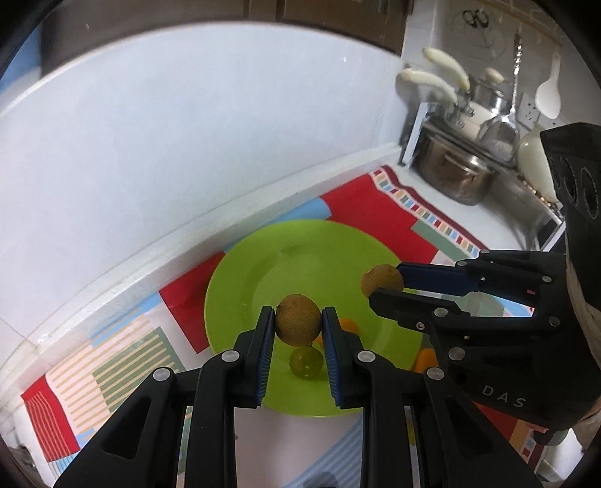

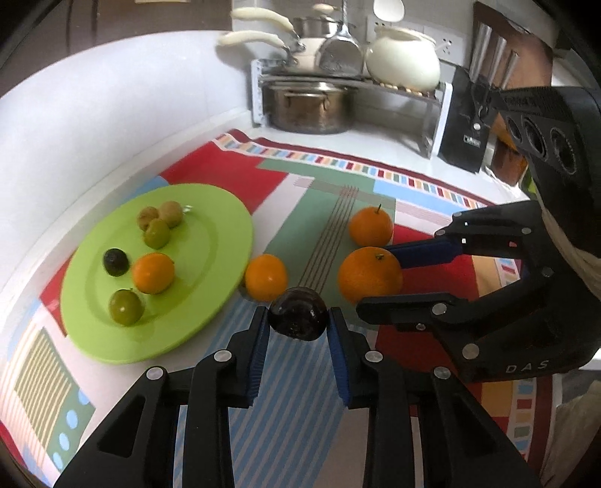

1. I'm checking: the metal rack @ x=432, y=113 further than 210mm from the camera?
yes
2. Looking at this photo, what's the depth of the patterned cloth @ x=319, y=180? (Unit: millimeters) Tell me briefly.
Its depth is about 295mm.
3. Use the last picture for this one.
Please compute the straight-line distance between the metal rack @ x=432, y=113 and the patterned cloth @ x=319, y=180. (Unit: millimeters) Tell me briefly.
It's about 391mm.
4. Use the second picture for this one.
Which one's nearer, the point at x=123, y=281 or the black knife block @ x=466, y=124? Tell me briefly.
The closer one is the point at x=123, y=281.
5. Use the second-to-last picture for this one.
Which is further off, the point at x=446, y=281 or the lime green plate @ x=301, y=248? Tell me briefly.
The lime green plate @ x=301, y=248 sits farther back.
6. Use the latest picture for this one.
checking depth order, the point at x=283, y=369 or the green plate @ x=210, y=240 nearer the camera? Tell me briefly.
The point at x=283, y=369 is the nearer one.
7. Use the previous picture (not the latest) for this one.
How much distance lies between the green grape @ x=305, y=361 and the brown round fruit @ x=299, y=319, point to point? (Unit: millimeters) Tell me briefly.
Estimated: 80mm.
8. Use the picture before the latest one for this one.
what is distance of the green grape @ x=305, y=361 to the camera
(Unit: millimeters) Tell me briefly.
Looks like 169mm.
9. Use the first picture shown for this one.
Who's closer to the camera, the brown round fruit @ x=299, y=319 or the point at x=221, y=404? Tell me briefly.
That's the point at x=221, y=404.
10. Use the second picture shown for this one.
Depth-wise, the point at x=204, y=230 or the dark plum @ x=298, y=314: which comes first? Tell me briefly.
the dark plum @ x=298, y=314
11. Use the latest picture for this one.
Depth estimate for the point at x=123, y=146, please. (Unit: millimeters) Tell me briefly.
Looks like 222mm.
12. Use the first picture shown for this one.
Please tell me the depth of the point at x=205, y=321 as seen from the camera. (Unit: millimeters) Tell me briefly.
Estimated at 191mm.
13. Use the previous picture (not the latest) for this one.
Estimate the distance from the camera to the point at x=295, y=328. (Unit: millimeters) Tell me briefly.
It's roughly 109mm from the lens.
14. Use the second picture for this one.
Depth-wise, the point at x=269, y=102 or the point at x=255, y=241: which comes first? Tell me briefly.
The point at x=255, y=241 is closer to the camera.
